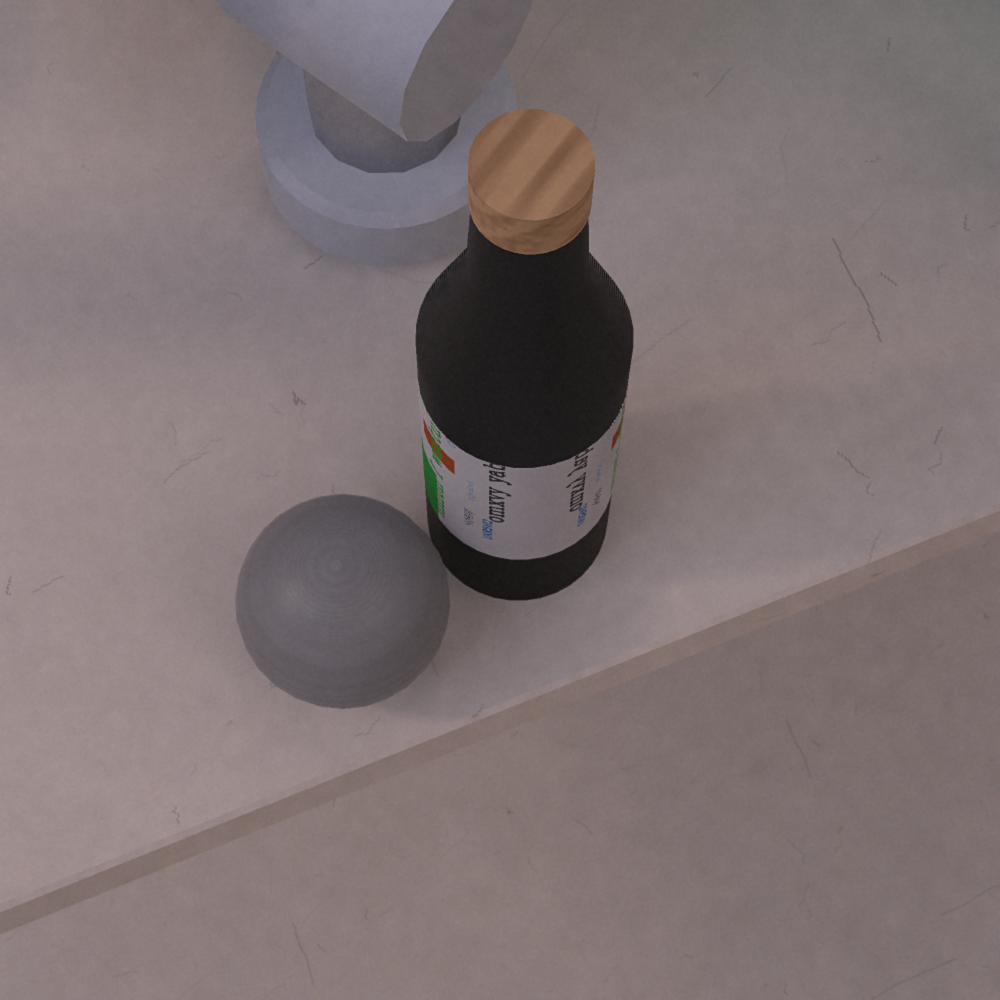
**Kindly provide the distance between the bottle @ <523, 369> and the surface at <900, 53>. Use inches. A rough figure will do.**
12 inches

**Kindly provide the distance between the ball @ <342, 601> and the surface at <368, 825>. Use inches. A rough figure will do.**
33 inches

**Kindly provide the distance between the surface at <514, 107> and the surface at <417, 304>. Use inches. A rough figure will do.**
3 inches

**Kindly provide the distance between the surface at <52, 83> and the surface at <992, 881>. Use inches. A rough figure will do.**
36 inches

**Tell me how far into the scene the bottle @ <523, 369> sits, measured from the camera. Use inches. A rough figure will do.**
23 inches

**What's the distance to the surface at <900, 53> from the camera position? Use inches. A rough figure will do.**
32 inches

**What depth would a depth sensor at the camera report for the surface at <417, 304>? Use inches. A rough figure will do.**
30 inches

